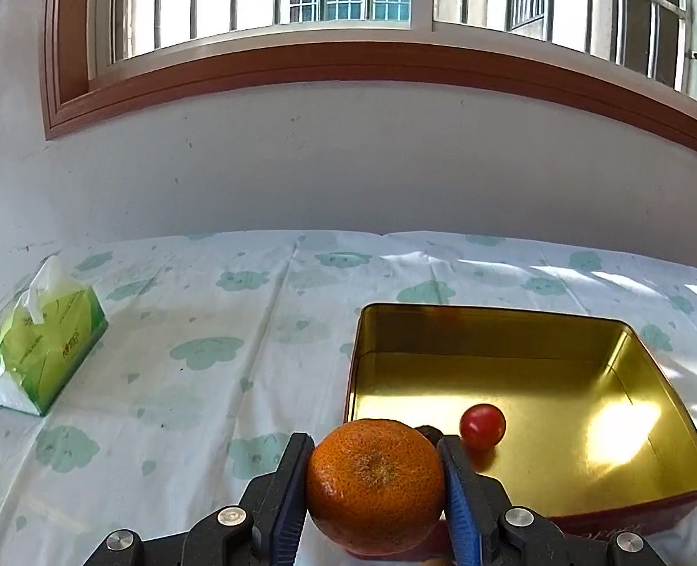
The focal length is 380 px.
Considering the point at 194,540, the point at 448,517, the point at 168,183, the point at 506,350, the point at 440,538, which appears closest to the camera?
the point at 194,540

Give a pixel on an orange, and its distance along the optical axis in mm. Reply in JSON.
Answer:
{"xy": [374, 485], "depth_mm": 86}

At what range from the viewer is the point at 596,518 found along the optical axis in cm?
13.2

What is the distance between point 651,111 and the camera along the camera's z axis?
48.7 centimetres

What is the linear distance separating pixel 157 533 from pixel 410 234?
1.504ft

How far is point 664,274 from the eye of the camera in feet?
1.53

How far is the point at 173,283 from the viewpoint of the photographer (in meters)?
0.43

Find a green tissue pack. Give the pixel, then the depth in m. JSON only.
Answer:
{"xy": [43, 355], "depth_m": 0.255}

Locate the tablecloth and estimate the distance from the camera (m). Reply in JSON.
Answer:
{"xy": [185, 383], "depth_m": 0.285}

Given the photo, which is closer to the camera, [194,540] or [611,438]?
[194,540]

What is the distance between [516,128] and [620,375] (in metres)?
0.45

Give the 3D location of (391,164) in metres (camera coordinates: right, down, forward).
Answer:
(0.068, -0.200, 0.616)

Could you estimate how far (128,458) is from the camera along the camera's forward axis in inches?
8.57

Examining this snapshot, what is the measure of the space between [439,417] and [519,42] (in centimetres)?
68.7

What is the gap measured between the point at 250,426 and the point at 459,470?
193 millimetres

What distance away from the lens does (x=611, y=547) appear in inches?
2.04

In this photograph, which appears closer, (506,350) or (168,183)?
(506,350)

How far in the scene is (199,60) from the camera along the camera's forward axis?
54.0 cm

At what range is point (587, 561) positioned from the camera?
52 millimetres

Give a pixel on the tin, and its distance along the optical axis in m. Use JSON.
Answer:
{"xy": [521, 324], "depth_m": 0.287}

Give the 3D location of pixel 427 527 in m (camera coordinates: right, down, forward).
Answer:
(0.020, 0.064, 0.085)
